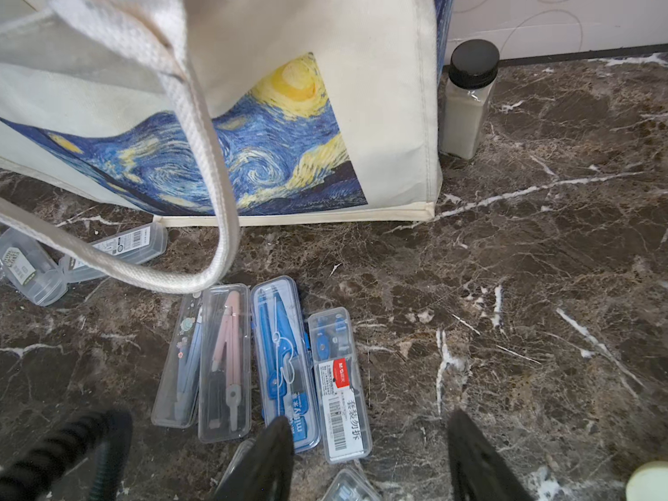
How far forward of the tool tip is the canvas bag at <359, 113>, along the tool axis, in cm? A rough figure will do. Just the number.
14
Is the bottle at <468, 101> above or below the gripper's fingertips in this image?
above
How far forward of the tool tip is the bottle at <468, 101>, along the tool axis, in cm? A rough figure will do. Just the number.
25
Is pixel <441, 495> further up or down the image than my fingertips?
down
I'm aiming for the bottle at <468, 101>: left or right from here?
right
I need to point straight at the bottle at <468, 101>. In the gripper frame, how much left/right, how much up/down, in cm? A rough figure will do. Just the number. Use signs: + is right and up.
[9, 9]
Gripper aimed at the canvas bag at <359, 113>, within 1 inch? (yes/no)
no
